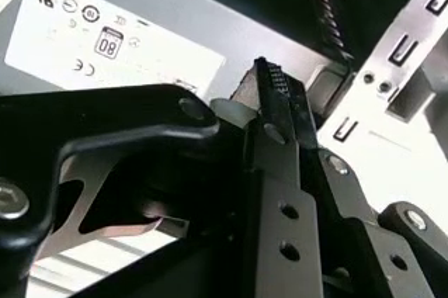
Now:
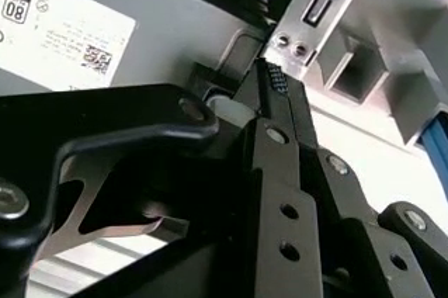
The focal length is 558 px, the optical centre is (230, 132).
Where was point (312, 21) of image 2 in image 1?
[397, 61]
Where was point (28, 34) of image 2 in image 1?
[118, 68]
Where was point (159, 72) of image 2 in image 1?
hidden
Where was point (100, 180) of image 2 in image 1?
on the gripper
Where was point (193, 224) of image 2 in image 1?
on the gripper
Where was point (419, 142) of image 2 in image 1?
out of view
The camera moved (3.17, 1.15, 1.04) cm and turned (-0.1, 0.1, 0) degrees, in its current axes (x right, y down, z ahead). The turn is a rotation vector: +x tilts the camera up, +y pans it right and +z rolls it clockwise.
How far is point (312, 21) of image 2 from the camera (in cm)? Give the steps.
Match in image 1: (397, 61)
Lens distortion: small
With the camera's turn undone = (397, 61) rotated by (0.1, -0.1, 0) degrees = (396, 60)
Shift in x = 396 − 312 = 84 px
Pixels from centre = 396 − 230 = 166 px
Depth = (focal length × move right − pixels from centre × move ahead) ÷ shift = (558 × 3.17 − 166 × 1.04) ÷ 84 = (1768.86 − 172.64) ÷ 84 = 1596.22 ÷ 84 = 19.0 cm
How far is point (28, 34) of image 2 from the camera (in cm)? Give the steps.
Match in image 1: (118, 68)
Lens distortion: small
With the camera's turn undone = (118, 68) rotated by (0.1, -0.1, 0) degrees = (117, 67)
Shift in x = 117 − 28 = 89 px
Pixels from centre = 117 − 230 = -113 px
Depth = (focal length × move right − pixels from centre × move ahead) ÷ shift = (558 × 3.17 − (-113) × 1.04) ÷ 89 = (1768.86 − (-117.52)) ÷ 89 = 1886.38 ÷ 89 = 21.2 cm
